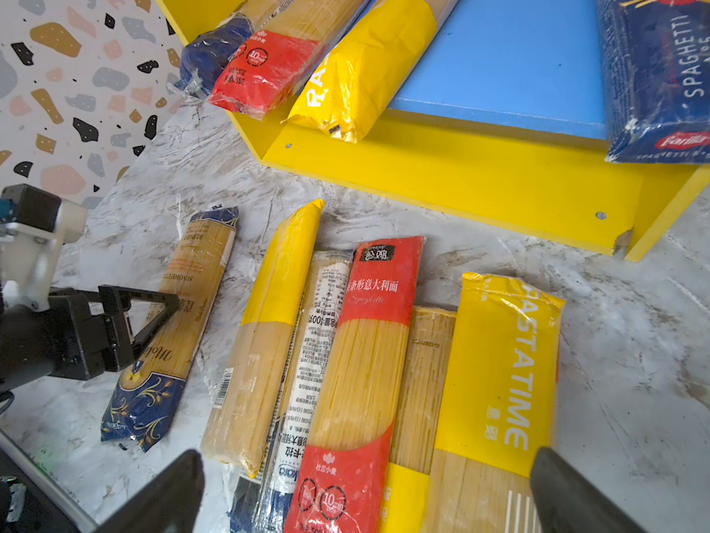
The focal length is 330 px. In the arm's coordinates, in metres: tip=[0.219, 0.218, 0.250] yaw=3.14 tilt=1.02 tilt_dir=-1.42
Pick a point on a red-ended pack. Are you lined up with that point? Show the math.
Red-ended pack: at (330, 531)
Spot straight below the gripper: (428, 479)
Offset right in the image: about -0.071 m
Offset up in the image: about -0.031 m
Image right, in the arm's axes = (cos(yaw), sin(yaw)) = (cos(3.14), sin(3.14)) = (-1.000, 0.002)
Image up, in the arm's axes = (-sin(yaw), cos(yaw)) = (-0.002, -1.000)
Move = offset right * image right + offset up * image up = -0.071 * (-1.000, 0.002) + (-0.031) * (-0.002, -1.000) = (0.071, 0.031) m
Goal = tip + move = (0.219, 0.218) + (0.071, 0.031) = (0.290, 0.249) m
Distance to move = sqrt(0.071^2 + 0.031^2) = 0.077 m
Lined up (within 0.02 m)? 0.077 >= 0.02, so no
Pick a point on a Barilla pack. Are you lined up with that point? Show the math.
Barilla pack: at (687, 109)
Spot straight below the gripper: (428, 479)
Offset right in the image: about 0.175 m
Offset up in the image: about 0.163 m
Image right, in the arm's axes = (cos(yaw), sin(yaw)) = (cos(3.14), sin(3.14)) = (-1.000, 0.002)
Image up, in the arm's axes = (-sin(yaw), cos(yaw)) = (-0.002, -1.000)
Move = offset right * image right + offset up * image up = 0.175 * (-1.000, 0.002) + 0.163 * (-0.002, -1.000) = (-0.175, -0.163) m
Goal = tip + move = (0.219, 0.218) + (-0.175, -0.163) = (0.044, 0.055) m
Distance to move = sqrt((-0.175)^2 + (-0.163)^2) = 0.239 m
Lined up (within 0.02 m)? 0.239 >= 0.02, so no
